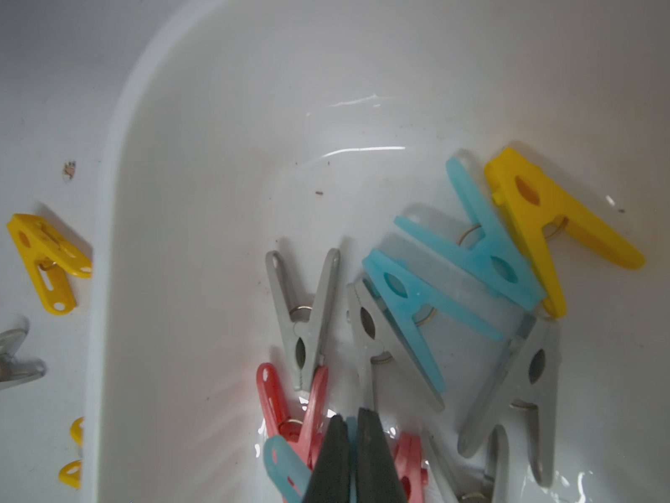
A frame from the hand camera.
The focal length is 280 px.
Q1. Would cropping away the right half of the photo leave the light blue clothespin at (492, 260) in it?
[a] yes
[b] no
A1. b

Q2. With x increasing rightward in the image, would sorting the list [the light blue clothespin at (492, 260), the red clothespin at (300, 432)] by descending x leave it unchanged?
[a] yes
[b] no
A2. a

